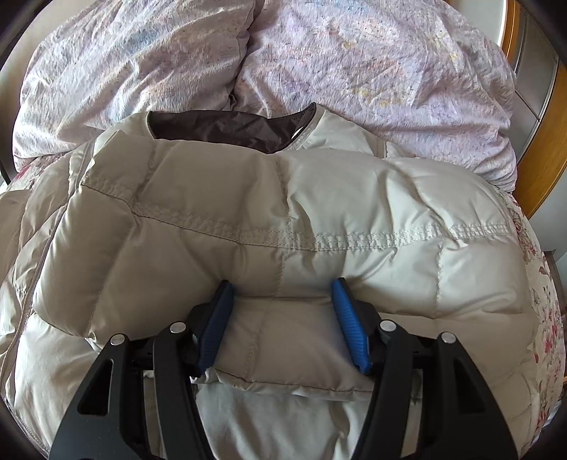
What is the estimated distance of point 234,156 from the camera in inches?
5.08

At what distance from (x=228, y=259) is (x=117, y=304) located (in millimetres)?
63

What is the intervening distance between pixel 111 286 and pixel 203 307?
0.048 meters

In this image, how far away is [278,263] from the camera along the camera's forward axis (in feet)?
0.367

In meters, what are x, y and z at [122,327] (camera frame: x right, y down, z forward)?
(-0.073, 0.045, 0.073)

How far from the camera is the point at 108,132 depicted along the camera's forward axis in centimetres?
16.8

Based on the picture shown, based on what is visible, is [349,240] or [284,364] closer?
[284,364]

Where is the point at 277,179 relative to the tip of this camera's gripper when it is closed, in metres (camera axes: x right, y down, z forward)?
(-0.005, -0.068, 0.002)

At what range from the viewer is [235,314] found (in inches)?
4.15

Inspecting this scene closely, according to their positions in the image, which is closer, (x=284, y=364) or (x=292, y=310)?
(x=284, y=364)

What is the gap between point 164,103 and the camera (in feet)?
0.633

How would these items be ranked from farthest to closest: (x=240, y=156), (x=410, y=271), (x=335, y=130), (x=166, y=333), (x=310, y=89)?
(x=310, y=89)
(x=335, y=130)
(x=240, y=156)
(x=410, y=271)
(x=166, y=333)

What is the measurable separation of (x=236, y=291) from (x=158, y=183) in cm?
7.5

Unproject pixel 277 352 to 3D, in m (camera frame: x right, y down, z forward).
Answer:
(-0.002, 0.055, 0.087)

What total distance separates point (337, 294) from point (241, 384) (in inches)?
2.54

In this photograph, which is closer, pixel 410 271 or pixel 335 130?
pixel 410 271

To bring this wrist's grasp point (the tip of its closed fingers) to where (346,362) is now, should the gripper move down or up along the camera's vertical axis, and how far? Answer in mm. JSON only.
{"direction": "down", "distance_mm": 21}

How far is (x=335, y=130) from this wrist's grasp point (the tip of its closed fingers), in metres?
0.161

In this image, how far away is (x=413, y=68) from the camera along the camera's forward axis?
0.574ft

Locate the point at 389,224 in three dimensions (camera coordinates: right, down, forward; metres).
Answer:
(0.061, -0.003, 0.114)

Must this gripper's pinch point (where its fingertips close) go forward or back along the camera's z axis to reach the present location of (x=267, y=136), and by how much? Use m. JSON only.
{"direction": "forward", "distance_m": 0.072}

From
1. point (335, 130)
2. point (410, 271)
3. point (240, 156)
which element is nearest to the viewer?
point (410, 271)

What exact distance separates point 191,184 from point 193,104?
0.527 feet

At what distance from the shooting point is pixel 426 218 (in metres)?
0.105

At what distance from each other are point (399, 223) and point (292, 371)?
0.096m

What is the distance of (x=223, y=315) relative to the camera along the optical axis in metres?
0.093

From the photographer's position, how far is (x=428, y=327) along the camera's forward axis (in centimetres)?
8.6
